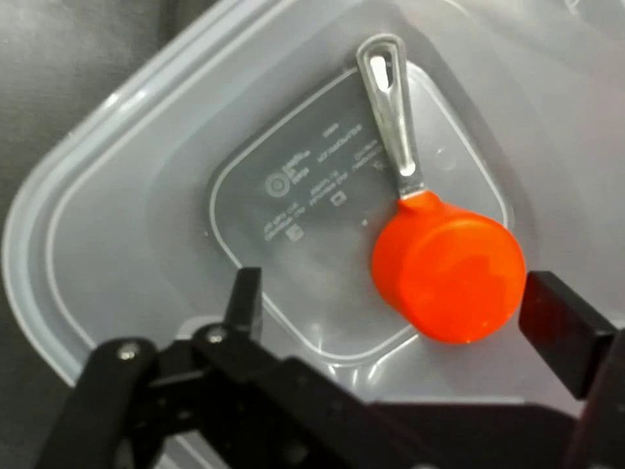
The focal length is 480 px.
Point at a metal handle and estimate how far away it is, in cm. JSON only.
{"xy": [393, 117], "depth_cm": 19.8}
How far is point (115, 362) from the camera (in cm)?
10.0
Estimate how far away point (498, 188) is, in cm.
21.4
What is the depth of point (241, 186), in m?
0.202
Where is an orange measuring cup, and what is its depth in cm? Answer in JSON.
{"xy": [456, 279], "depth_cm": 18.0}
